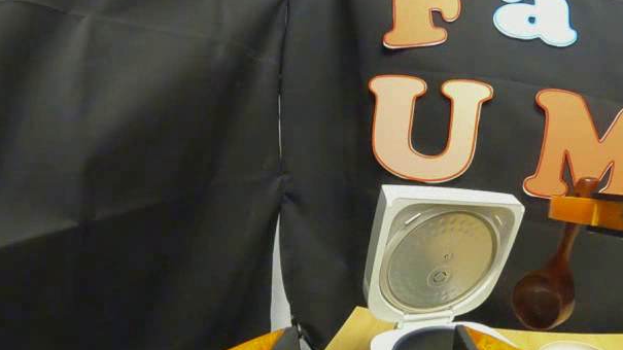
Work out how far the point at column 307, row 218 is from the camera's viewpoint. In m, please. 1.03 m
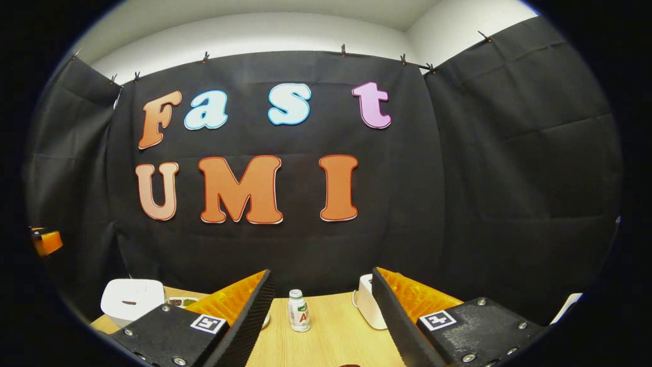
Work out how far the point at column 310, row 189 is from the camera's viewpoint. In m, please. 0.84 m
